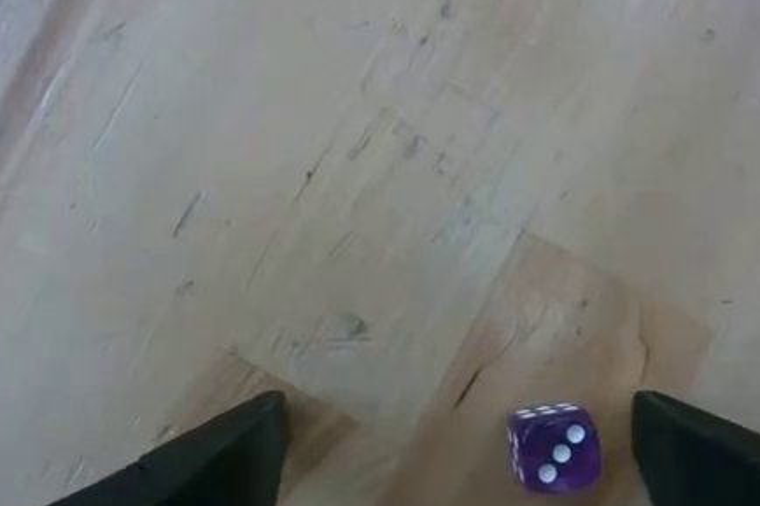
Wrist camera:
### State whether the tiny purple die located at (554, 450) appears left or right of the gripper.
right

